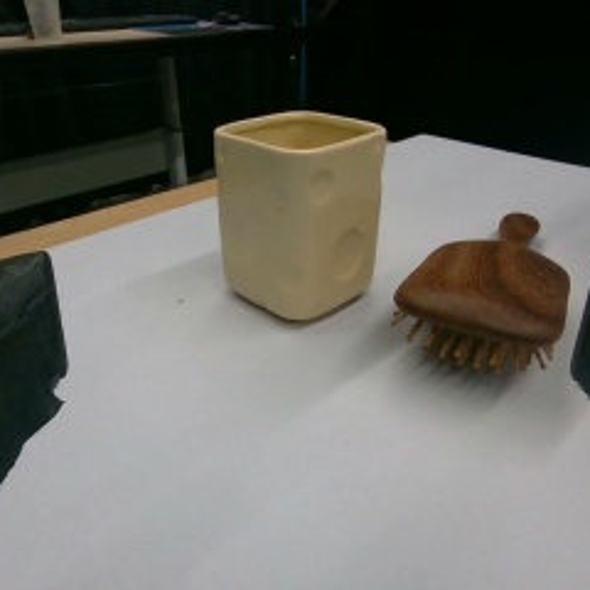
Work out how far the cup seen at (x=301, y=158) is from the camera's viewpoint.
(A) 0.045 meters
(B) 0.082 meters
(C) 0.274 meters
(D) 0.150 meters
(C) 0.274 meters
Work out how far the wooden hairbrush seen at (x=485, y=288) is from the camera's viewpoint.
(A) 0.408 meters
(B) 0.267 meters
(B) 0.267 meters
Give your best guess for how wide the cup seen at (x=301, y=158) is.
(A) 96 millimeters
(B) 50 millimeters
(A) 96 millimeters
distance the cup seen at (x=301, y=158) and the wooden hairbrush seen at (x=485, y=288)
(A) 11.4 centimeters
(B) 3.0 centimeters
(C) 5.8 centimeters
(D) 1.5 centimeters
(A) 11.4 centimeters
